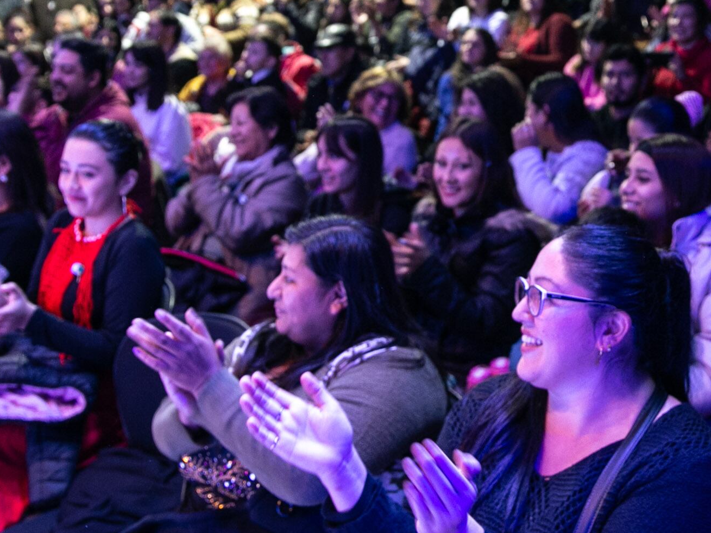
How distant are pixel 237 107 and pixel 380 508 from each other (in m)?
2.45

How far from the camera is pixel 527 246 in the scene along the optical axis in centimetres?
277

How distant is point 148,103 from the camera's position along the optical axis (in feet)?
15.8

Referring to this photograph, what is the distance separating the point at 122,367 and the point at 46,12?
29.9 ft

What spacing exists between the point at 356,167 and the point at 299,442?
1980 mm

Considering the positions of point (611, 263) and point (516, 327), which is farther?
point (516, 327)

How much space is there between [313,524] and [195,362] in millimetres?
490

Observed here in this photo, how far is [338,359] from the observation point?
200 cm

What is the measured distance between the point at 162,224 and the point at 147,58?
125 cm

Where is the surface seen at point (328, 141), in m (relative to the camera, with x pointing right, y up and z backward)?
(-0.08, 0.38, -3.19)

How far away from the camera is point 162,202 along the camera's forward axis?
12.9ft

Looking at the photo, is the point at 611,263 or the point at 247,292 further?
the point at 247,292

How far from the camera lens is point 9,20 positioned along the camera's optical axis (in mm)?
8910

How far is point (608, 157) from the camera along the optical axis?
3481 mm

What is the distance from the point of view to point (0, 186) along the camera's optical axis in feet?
9.75

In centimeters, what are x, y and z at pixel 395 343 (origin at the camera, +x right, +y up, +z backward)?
(8, -15, -203)

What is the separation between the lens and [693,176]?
8.35ft

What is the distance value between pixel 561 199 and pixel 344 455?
7.62 feet

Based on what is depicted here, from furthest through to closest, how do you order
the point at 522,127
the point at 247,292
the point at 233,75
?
the point at 233,75 → the point at 522,127 → the point at 247,292

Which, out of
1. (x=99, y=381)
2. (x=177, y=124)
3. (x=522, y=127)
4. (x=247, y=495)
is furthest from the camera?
(x=177, y=124)

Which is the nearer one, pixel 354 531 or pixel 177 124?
pixel 354 531

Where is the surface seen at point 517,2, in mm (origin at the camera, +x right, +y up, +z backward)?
(1000, 1628, -6323)

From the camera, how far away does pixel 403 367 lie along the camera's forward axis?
199 cm
